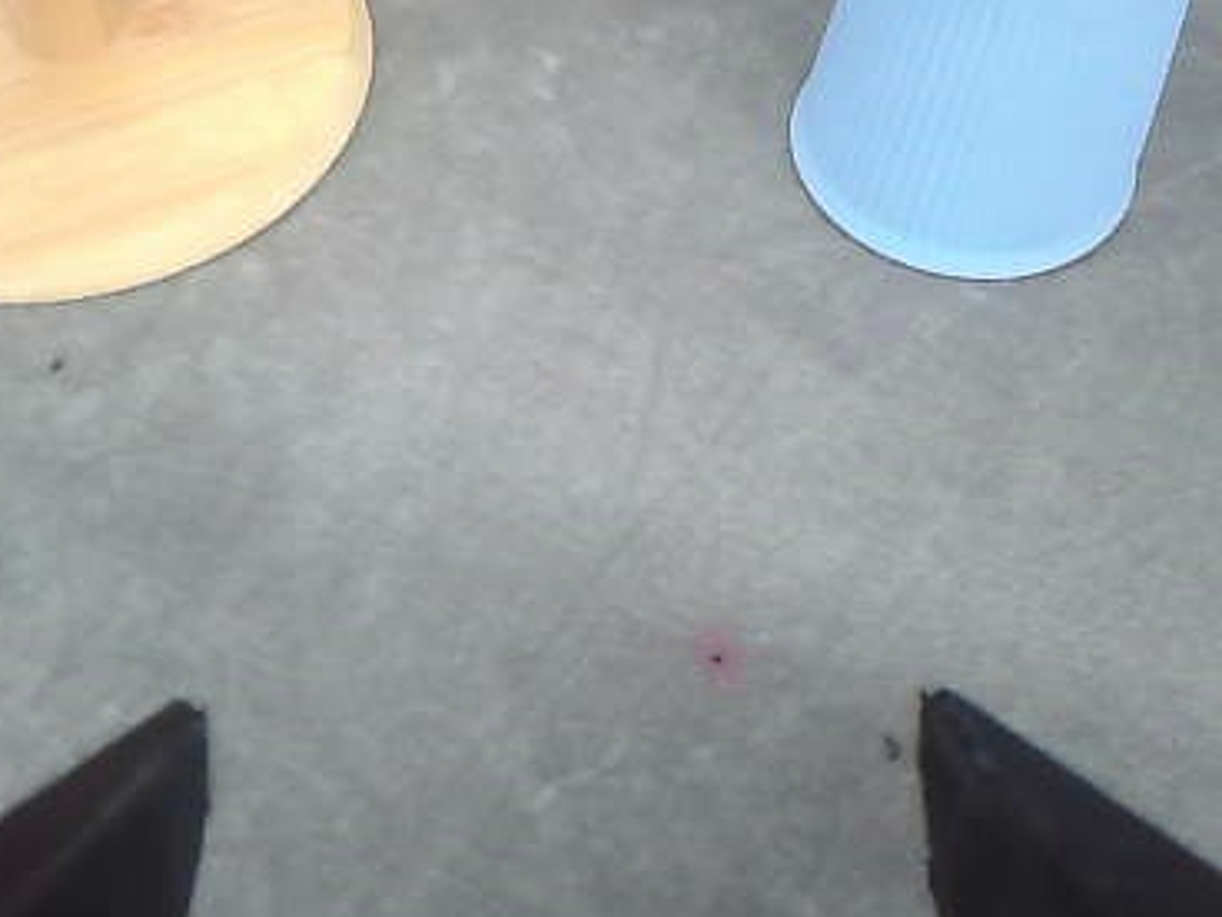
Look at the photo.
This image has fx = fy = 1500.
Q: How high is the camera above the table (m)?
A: 0.28 meters.
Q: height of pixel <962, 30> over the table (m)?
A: 0.06 meters.
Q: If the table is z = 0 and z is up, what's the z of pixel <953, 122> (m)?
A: 0.04 meters.
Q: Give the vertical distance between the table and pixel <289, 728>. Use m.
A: 0.00 meters.
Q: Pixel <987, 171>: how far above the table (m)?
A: 0.03 meters.
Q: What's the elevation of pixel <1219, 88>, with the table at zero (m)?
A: 0.00 meters.
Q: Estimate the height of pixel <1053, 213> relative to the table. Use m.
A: 0.02 meters.
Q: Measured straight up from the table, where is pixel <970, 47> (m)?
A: 0.06 meters.
